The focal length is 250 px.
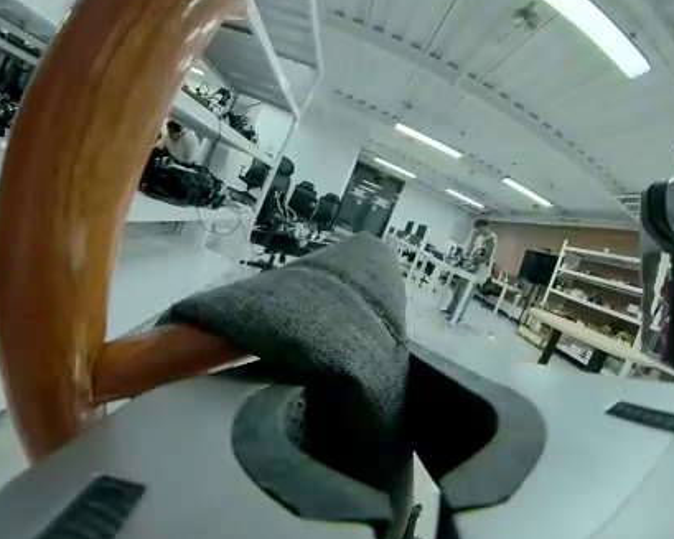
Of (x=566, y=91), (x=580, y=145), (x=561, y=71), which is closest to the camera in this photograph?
(x=561, y=71)

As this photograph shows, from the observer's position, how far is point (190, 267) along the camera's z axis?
1.67 metres

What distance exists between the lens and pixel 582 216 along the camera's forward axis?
3.47 m

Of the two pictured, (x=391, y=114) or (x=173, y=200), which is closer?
(x=173, y=200)

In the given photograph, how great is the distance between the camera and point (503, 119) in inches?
91.40

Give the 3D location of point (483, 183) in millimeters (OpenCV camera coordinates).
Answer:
(3054, -1716, 4393)

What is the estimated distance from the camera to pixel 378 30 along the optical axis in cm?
187.8

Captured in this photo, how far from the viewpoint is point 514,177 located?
3903 mm

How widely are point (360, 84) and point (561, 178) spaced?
3.87 m

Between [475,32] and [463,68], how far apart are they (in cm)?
46.8

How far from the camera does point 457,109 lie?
2746mm

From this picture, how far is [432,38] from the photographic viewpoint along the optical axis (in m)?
1.68

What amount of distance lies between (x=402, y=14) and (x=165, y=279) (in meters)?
2.91

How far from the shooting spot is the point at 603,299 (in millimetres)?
2942

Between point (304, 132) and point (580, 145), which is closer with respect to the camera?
point (580, 145)

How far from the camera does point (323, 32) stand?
2.10 meters

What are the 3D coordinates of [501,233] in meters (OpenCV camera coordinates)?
(4.087, -0.772, 5.325)

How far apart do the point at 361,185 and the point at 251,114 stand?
351.9 centimetres

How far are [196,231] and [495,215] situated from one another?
18.679 ft

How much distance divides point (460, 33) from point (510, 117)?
1.21 meters

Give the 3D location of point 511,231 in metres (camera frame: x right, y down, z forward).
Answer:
(4.222, -0.777, 5.094)

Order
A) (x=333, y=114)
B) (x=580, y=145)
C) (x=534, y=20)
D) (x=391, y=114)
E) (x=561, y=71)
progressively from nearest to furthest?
(x=534, y=20)
(x=561, y=71)
(x=580, y=145)
(x=391, y=114)
(x=333, y=114)

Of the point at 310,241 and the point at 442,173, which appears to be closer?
the point at 310,241
